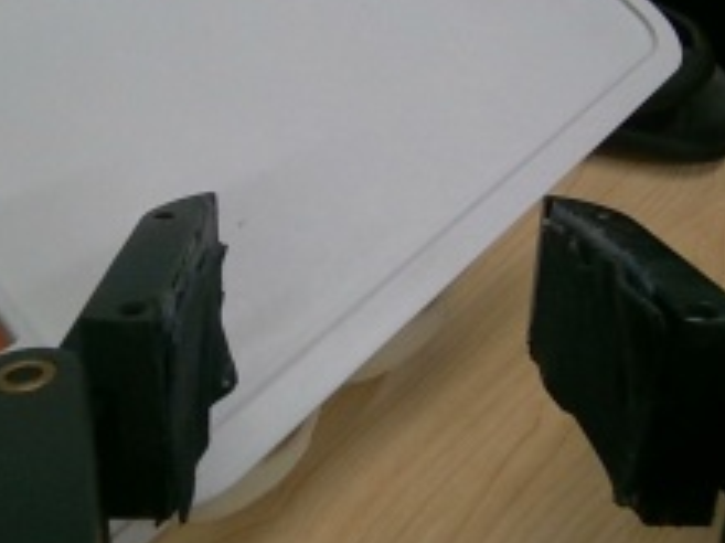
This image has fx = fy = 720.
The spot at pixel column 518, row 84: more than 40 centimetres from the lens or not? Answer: no
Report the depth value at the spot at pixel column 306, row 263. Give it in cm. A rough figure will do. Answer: Estimated at 16 centimetres.
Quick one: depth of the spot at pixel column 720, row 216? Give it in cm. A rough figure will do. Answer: Roughly 52 centimetres.
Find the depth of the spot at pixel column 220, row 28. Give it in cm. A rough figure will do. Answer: About 18 centimetres.
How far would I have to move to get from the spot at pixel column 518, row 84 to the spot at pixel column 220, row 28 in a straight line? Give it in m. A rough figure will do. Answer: Best guess: 0.09 metres.
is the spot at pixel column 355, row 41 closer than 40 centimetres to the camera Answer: yes
